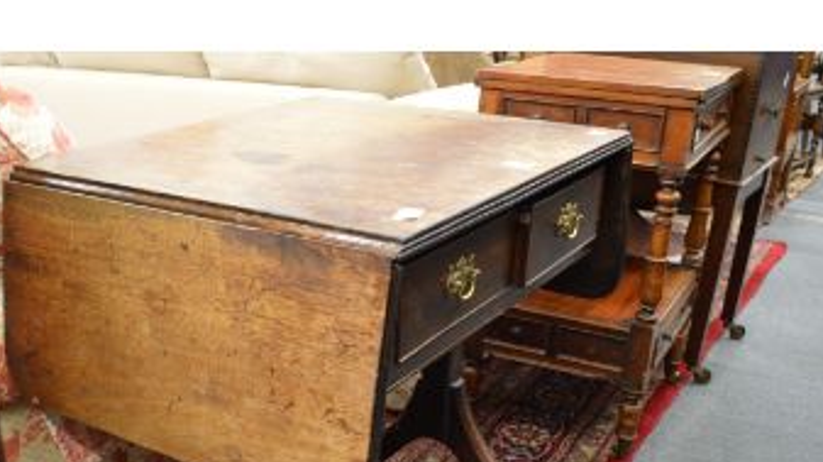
Input: Distance from camera: which is greater, the surface at (308, 250) or the surface at (30, 441)? Answer in JSON.
Output: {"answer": "surface at (30, 441)"}
Input: Can you tell how far the wooden table top at (335, 167) is from the camera? Answer in meters. Answer in JSON.
Output: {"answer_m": 1.95}
Input: i need the depth for the mahogany sofa table at (294, 321)
Answer in meters. Answer in JSON.
Output: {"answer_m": 1.77}
Input: Find the distance between the mahogany sofa table at (294, 321) and the wooden table top at (335, 167). Answer in meters. Answer in JSON.
Output: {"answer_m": 0.30}
Input: So how far away from us is the surface at (365, 407) in this picture? Answer in meters. Answer in JSON.
Output: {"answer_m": 1.75}
Input: please estimate depth for the surface at (89, 333)
Answer in meters. Answer in JSON.
Output: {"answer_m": 1.94}
